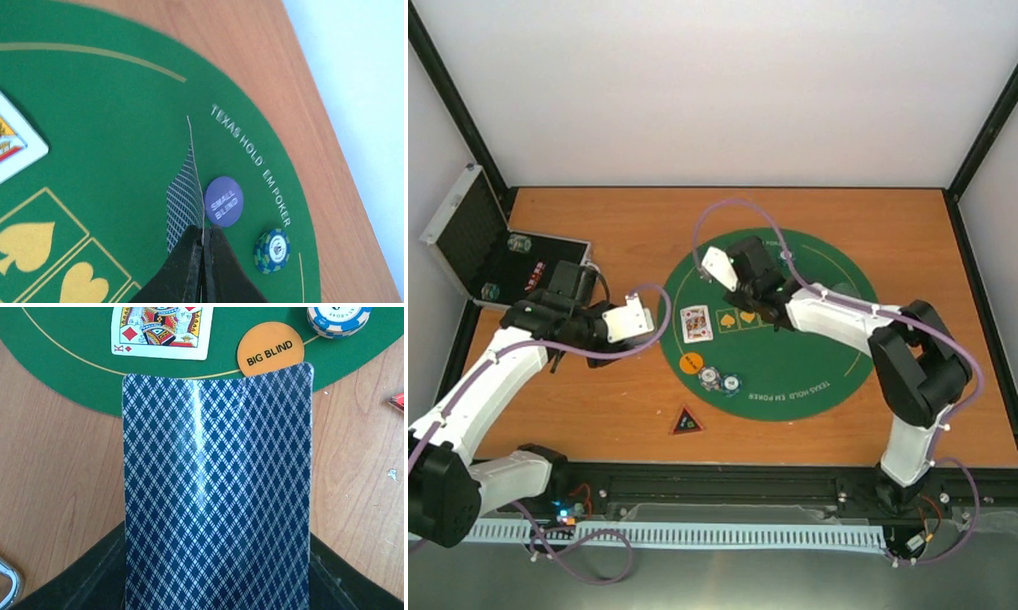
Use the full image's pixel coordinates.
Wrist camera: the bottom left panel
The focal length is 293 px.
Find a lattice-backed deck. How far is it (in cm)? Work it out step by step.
Position in the image: (218, 498)
Opposite edges: (124, 486), (310, 486)
Apparent span = 310 − 124 = 186 px
Physical span ≈ 4.8 cm
Distance from the camera = focal length × physical span / apparent span = 293 × 4.8 / 186 = 7.6 cm
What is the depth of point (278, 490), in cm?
7.5
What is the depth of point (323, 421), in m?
0.21
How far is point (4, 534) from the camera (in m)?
0.26
